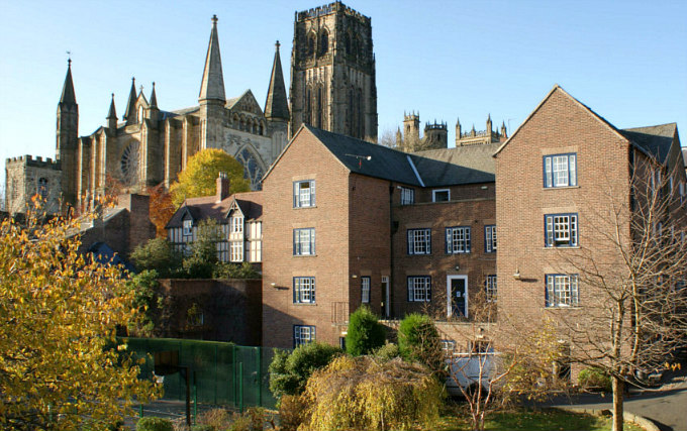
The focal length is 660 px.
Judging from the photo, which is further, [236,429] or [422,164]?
[422,164]

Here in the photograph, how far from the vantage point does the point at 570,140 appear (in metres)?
26.8

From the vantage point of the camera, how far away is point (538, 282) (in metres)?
26.8

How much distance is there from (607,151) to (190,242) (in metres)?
28.6

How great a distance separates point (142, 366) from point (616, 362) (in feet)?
60.6

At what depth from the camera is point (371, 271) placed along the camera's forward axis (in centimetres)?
3319

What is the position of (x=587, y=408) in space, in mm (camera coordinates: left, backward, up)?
(-7916, -21375, -6261)

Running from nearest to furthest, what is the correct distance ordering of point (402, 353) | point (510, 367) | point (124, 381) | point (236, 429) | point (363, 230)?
point (124, 381) < point (510, 367) < point (236, 429) < point (402, 353) < point (363, 230)

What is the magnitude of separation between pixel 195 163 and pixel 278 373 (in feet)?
142

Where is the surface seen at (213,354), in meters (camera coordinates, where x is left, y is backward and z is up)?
(4.98, -25.27, -5.35)

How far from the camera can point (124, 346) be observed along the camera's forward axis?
38.2 feet

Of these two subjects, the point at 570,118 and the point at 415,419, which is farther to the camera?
the point at 570,118

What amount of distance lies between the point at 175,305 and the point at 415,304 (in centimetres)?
1286

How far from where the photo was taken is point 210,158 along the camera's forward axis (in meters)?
63.8

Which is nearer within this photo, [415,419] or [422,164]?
[415,419]

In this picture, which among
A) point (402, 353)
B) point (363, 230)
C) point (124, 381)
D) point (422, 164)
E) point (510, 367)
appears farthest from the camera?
point (422, 164)

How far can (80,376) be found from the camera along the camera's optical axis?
35.4 feet

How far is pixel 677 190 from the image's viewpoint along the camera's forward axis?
3159cm

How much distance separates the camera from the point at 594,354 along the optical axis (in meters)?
24.2

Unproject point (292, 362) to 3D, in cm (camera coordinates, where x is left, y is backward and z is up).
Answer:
(180, -2327, -521)

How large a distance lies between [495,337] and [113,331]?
12635 millimetres

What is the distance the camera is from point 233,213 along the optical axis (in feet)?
147

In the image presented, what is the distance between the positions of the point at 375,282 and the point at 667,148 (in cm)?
1474
